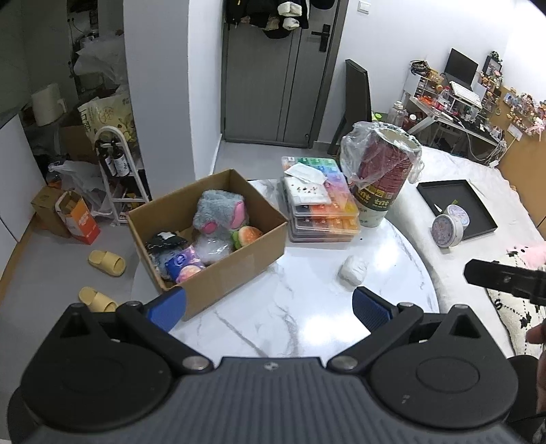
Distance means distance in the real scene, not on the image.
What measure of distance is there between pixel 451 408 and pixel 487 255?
127.2 centimetres

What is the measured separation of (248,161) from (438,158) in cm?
133.8

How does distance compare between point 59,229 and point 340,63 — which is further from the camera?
point 340,63

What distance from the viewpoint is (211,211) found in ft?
1.274

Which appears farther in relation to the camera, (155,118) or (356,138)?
(155,118)

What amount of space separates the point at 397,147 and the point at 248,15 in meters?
1.383

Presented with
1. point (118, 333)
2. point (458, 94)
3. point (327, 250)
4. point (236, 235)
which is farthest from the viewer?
point (458, 94)

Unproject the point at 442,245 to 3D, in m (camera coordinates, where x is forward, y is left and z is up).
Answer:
(0.848, -0.691, -0.067)

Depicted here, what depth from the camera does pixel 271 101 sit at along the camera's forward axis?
1.745 m

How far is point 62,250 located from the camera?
1.123 meters

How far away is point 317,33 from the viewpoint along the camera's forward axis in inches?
52.20

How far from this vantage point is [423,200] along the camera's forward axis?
3.391 ft

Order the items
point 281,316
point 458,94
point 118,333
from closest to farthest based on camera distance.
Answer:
point 118,333
point 281,316
point 458,94

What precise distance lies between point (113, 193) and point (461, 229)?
1.642m

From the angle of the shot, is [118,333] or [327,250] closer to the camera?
[118,333]

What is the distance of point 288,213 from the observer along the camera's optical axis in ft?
1.725

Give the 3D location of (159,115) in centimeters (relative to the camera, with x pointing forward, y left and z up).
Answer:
(86.9, 43.8, 44.5)

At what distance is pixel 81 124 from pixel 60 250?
2.548 feet

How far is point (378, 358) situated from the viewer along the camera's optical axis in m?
0.062

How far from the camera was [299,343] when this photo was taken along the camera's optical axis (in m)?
0.350

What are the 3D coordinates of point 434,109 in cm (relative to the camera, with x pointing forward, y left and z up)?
(133.4, -112.8, 81.8)

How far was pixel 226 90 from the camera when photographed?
5.486 feet

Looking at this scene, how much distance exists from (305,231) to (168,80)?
763mm
